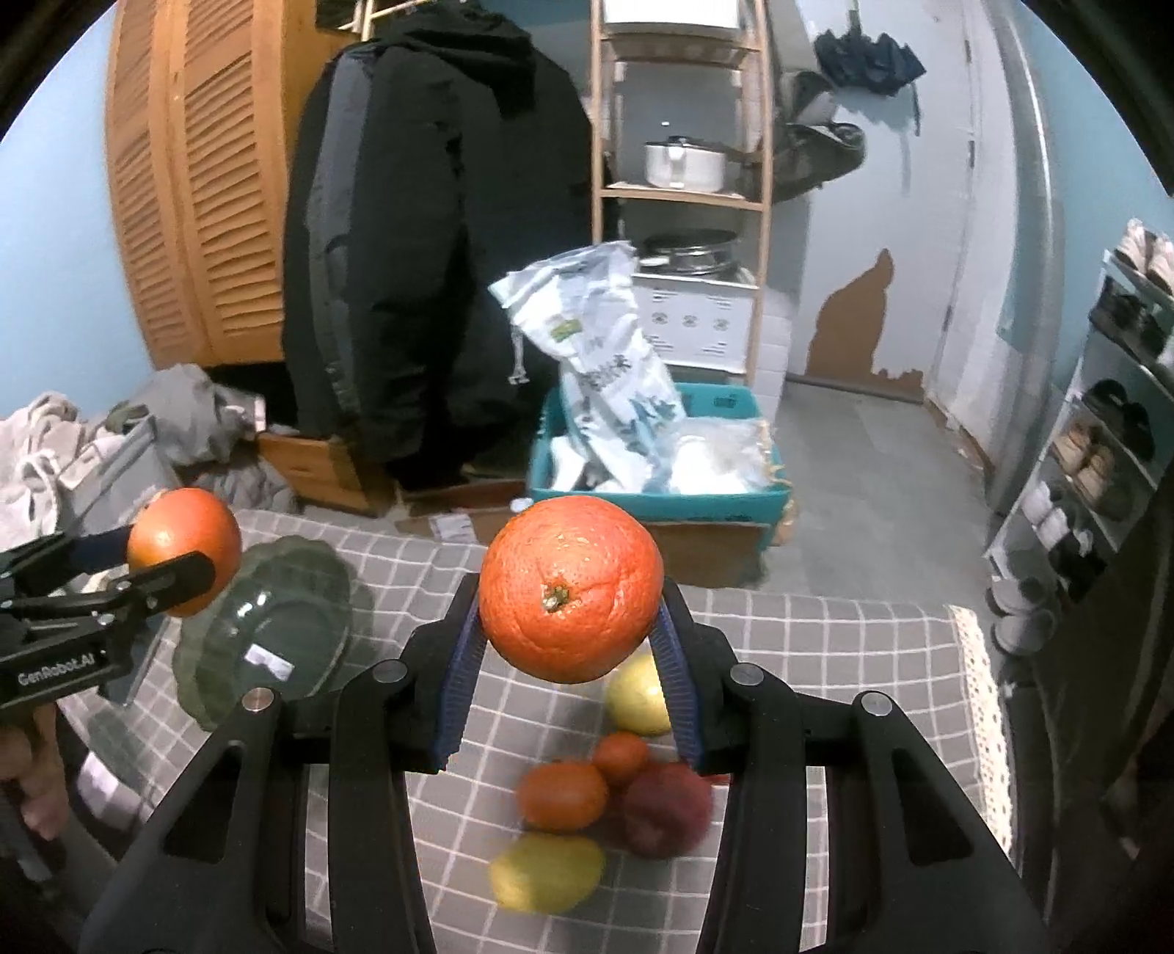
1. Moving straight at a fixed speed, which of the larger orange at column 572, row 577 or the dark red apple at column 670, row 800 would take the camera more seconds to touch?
the dark red apple
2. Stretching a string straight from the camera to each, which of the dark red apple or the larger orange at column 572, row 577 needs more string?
the dark red apple
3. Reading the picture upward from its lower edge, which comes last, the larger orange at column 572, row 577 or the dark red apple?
the larger orange
